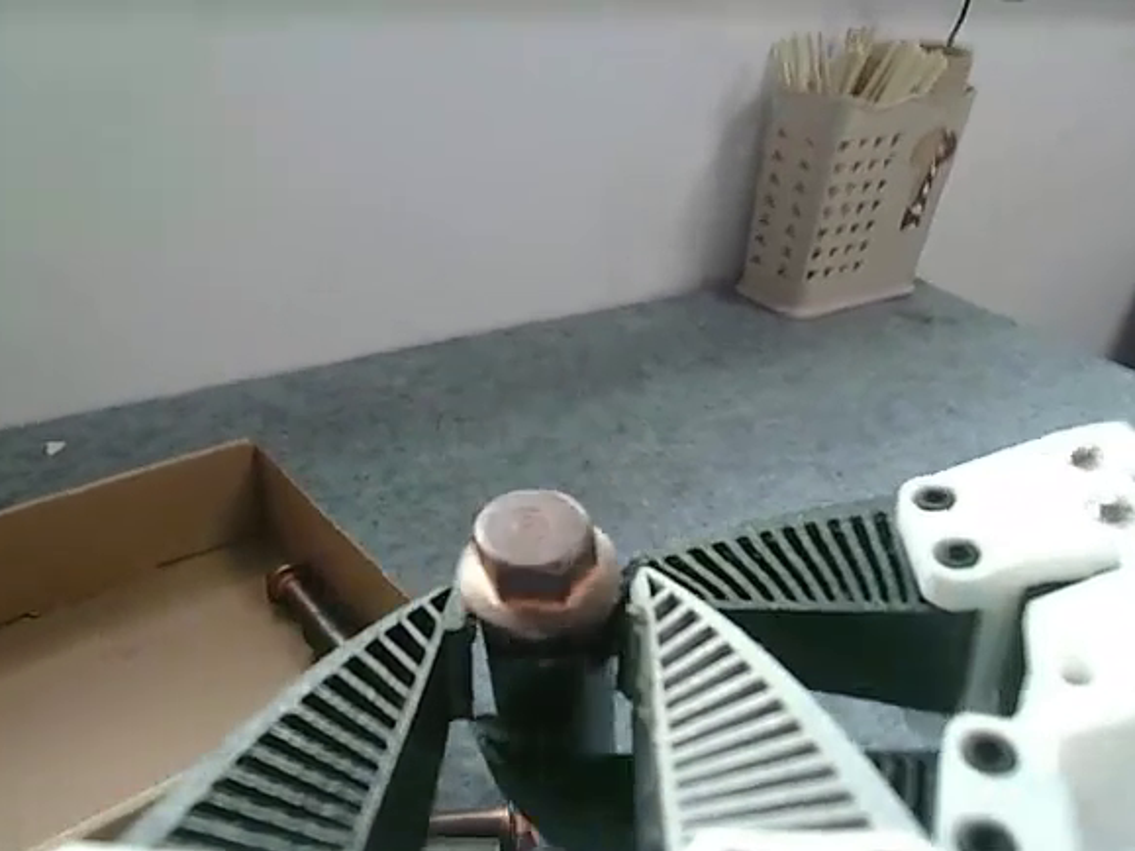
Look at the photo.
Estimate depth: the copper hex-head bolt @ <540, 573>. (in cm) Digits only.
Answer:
11.6
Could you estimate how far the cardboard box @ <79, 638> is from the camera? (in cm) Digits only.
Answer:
34.8
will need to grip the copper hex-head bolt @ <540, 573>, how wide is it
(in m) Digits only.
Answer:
0.022
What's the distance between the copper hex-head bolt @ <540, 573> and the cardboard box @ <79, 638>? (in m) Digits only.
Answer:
0.294
